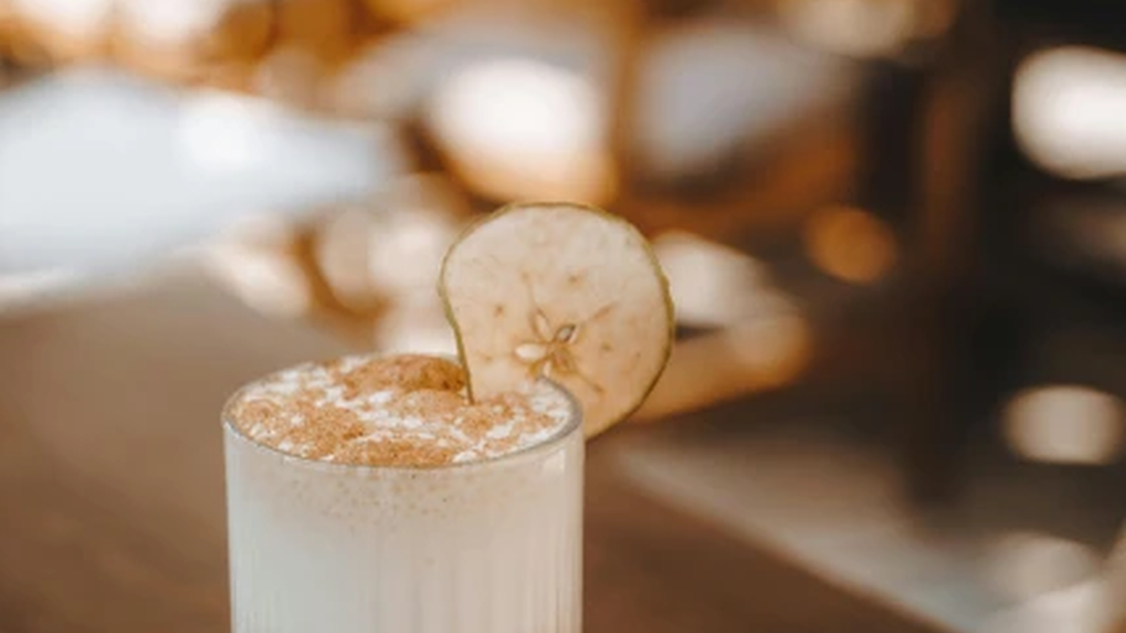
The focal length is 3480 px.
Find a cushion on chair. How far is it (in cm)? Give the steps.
Position in the image: (560, 95)
Endpoints: (355, 95), (849, 95)
Size in the image = 849 - 355 = 494 px
Actual size ≈ 40.8 cm
Depth = focal length × actual size / size in the image = 3480 × 40.8 / 494 = 287.4 cm
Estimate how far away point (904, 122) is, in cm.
295.7
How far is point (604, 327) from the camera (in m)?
1.465
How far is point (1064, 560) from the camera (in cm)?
287.6
